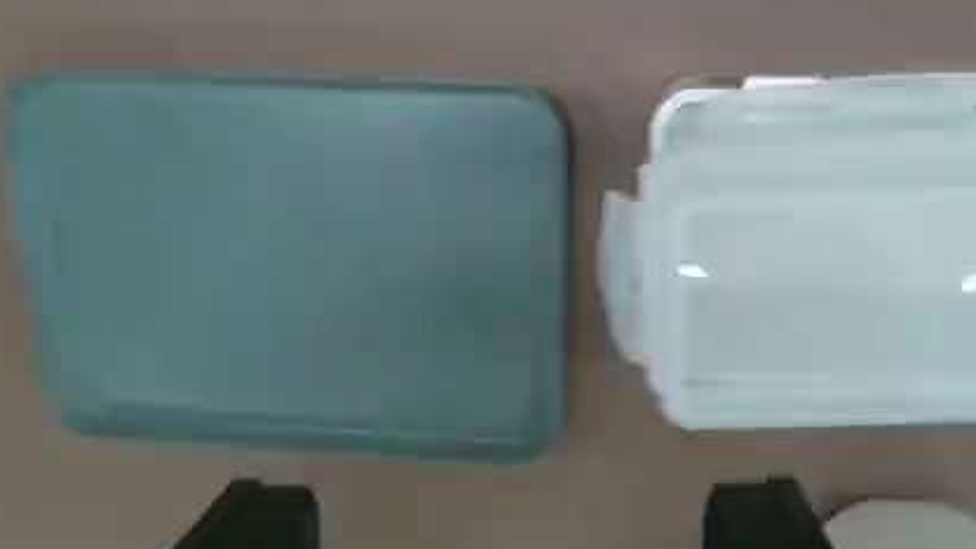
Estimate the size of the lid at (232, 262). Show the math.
True size ≈ 35.6 cm
Edges: (21, 255), (565, 274)
Apparent size = √((565 − 21)² + (274 − 255)²) = 544 px
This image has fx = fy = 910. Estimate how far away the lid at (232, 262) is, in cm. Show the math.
Depth = focal length × true size / apparent size = 910 × 35.6 / 544 = 59.6 cm
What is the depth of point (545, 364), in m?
0.576
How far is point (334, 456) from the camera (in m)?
0.615
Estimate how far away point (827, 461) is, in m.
0.588
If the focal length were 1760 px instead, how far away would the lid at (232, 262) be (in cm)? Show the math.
Depth = focal length × true size / apparent size = 1760 × 35.6 / 544 = 115.2 cm
